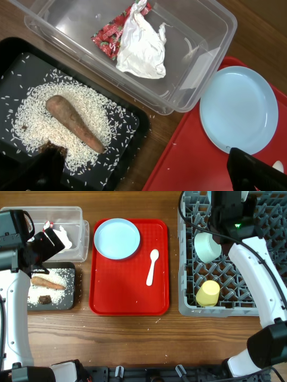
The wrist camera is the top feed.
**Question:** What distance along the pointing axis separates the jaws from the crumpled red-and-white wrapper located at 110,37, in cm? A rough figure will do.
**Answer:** approx. 26 cm

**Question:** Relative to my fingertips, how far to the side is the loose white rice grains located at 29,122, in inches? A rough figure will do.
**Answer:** left by 8 in

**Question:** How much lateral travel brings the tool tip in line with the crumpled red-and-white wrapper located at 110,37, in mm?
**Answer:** left by 64 mm

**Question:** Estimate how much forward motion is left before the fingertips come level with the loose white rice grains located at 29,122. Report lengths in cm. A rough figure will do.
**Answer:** approx. 17 cm

